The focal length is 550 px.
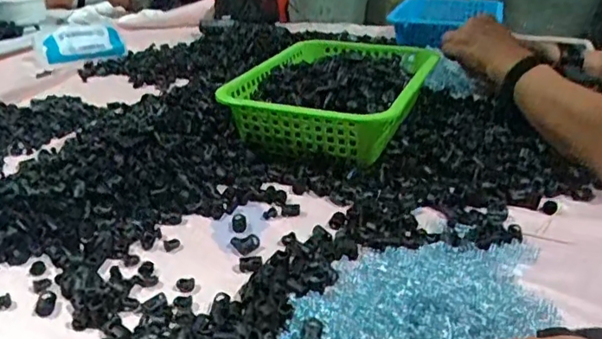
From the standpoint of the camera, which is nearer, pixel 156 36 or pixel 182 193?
pixel 182 193

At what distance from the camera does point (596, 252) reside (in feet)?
1.56

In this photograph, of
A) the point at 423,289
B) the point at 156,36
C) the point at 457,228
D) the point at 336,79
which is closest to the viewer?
the point at 423,289

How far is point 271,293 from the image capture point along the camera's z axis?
0.42 meters

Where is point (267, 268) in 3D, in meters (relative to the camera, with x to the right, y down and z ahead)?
(-0.027, 0.081, 0.449)

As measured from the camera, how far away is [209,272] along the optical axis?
0.46 meters

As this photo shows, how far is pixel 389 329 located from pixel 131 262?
0.766ft

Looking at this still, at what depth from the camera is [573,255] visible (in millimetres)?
476

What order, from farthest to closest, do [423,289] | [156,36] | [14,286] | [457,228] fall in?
[156,36]
[457,228]
[14,286]
[423,289]

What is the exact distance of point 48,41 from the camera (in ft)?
3.20

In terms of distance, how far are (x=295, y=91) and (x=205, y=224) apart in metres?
0.22

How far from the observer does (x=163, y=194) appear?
551 mm

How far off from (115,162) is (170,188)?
0.07 meters

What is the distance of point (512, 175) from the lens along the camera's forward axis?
594 millimetres

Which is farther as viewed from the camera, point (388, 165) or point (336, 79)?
point (336, 79)

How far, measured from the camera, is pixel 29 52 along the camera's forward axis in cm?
102.5

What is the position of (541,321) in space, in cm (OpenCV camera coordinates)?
(17.6, 11.1, 40.0)

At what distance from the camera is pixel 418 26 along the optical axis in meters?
1.01

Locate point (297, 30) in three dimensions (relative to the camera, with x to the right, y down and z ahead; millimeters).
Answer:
(-6, -297, 1168)

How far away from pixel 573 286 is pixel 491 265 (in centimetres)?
6.5

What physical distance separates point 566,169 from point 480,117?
5.15 inches

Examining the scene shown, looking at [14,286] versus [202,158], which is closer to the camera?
[14,286]

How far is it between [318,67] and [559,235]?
340 millimetres
